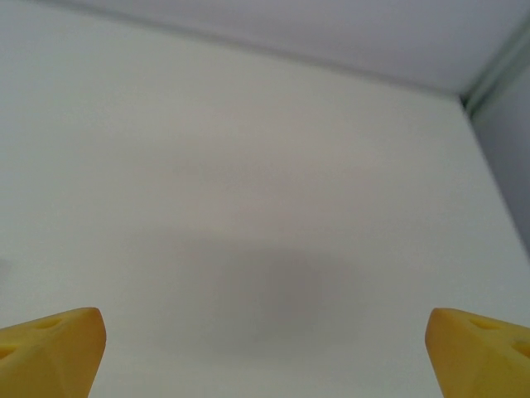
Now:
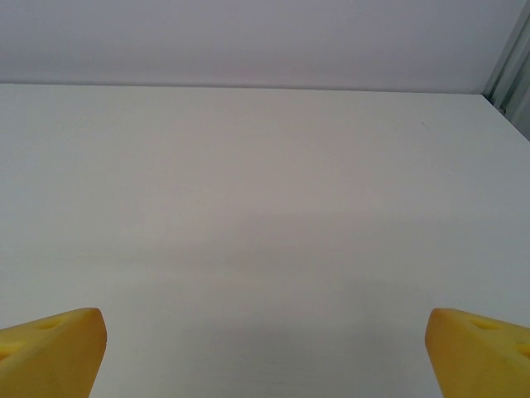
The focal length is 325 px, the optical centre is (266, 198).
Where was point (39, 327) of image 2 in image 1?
on the gripper
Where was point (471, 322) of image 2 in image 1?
on the gripper
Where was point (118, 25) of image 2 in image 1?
out of view
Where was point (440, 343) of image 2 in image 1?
on the gripper
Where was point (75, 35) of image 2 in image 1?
out of view
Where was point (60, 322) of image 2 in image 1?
on the gripper
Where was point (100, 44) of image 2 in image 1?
out of view
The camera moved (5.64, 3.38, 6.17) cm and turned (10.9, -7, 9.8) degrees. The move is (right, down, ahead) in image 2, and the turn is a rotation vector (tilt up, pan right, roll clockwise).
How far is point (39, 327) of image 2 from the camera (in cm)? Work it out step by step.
Match in image 1: it moves with the camera, so can't triangulate
Estimated depth ~ 7.8 cm
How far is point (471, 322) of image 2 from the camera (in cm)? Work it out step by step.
Match in image 1: it moves with the camera, so can't triangulate
Estimated depth ~ 8.1 cm
